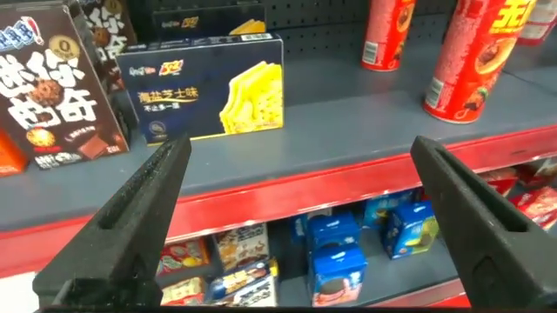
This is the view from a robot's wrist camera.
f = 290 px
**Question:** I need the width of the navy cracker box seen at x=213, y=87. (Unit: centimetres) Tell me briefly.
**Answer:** 10.6cm, roughly.

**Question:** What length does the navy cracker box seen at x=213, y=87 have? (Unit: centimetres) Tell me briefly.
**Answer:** About 15.9cm.

